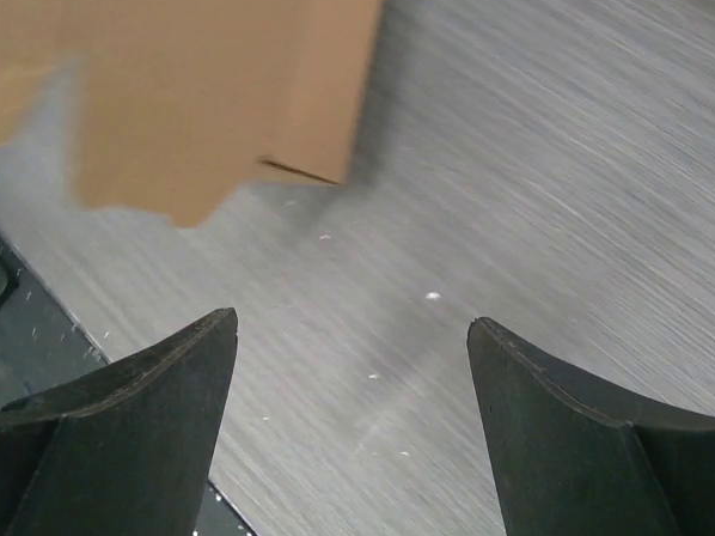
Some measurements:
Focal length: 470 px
By my estimate, the spot at pixel [655, 419] is 0.068 m from the camera.
The 3D distance between the spot at pixel [548, 360] and the spot at pixel [655, 419] comes to 0.036 m.
The distance from the camera to the spot at pixel [217, 448] exceeds that to the spot at pixel [548, 360] by 0.208 m.
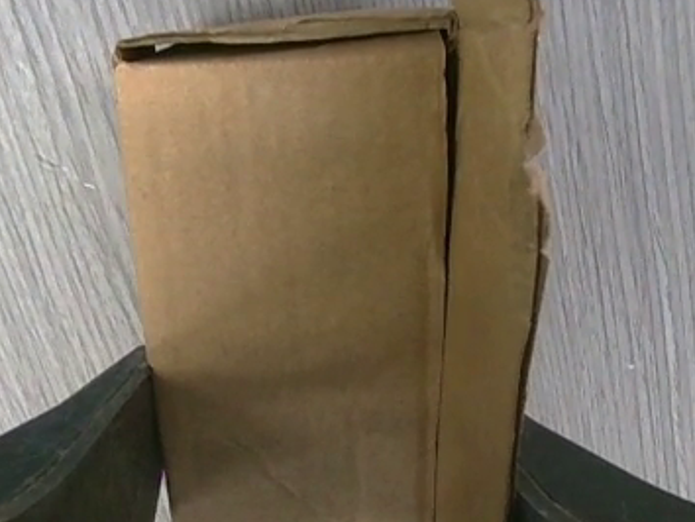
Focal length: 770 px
By my estimate, the spot at pixel [381, 399] is 0.128 m from the camera.
The 3D distance between the spot at pixel [617, 8] and the spot at pixel [381, 399] comes to 0.140 m.
The distance from the camera to the spot at pixel [617, 8] exceeds that to the spot at pixel [370, 415] by 0.082 m.
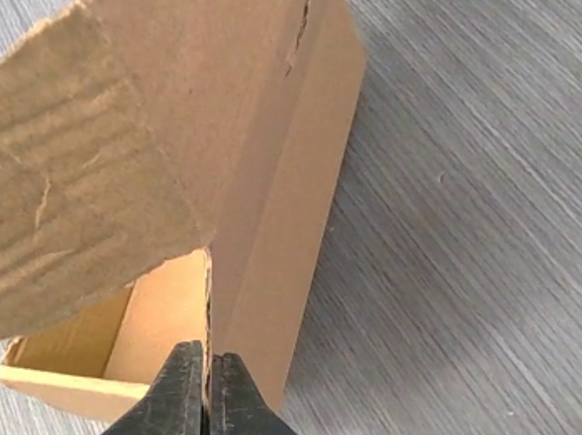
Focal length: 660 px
By my estimate, the spot at pixel [521, 147] is 0.288 m from the camera.
The 3D distance between the spot at pixel [521, 147] and the spot at pixel [152, 312] comes to 0.172 m.
The distance from the camera to the spot at pixel [417, 20] exceeds that to the spot at pixel [235, 374] by 0.206 m.
